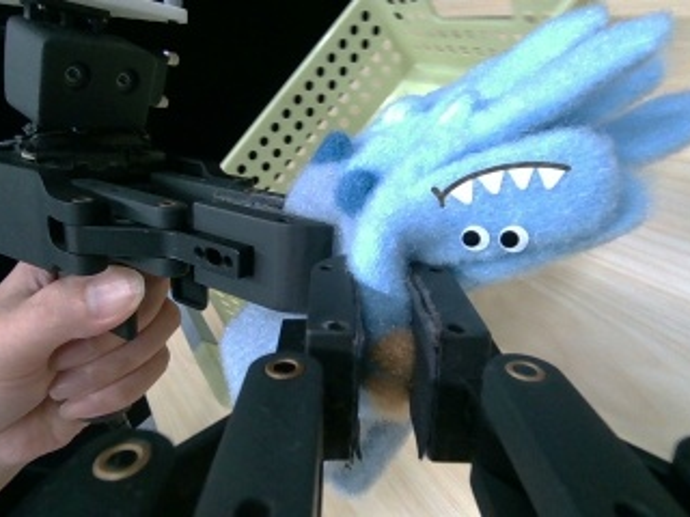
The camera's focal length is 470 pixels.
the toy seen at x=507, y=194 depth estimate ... 8.5 cm
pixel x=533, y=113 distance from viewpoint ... 8.7 cm
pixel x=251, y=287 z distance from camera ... 12.2 cm
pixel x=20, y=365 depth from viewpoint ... 14.8 cm
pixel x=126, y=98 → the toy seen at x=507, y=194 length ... 14.4 cm
